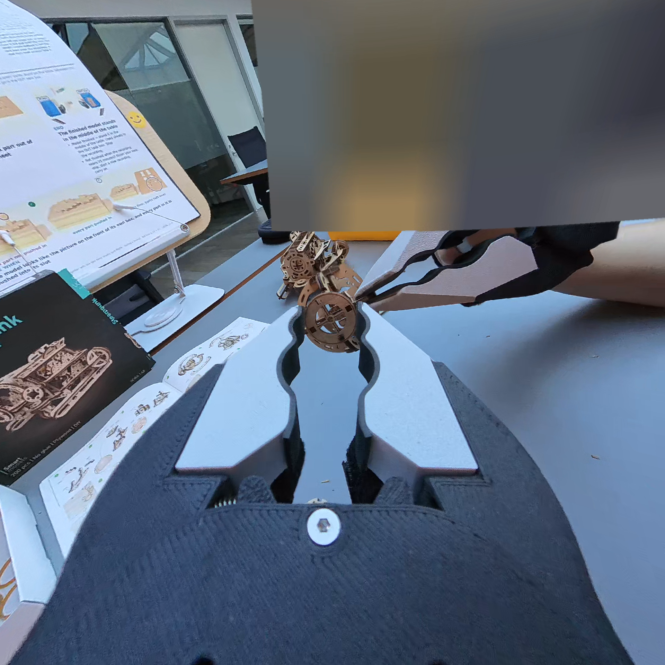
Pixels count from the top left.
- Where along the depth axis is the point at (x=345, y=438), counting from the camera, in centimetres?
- About 24.5 cm.
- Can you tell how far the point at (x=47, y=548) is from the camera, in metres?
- About 0.248 m.
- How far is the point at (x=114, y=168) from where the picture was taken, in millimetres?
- About 419 mm.
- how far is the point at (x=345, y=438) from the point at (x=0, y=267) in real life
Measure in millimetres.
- About 457 mm.
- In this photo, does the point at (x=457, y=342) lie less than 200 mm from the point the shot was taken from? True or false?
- False.
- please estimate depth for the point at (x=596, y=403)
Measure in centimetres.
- About 20.8 cm.
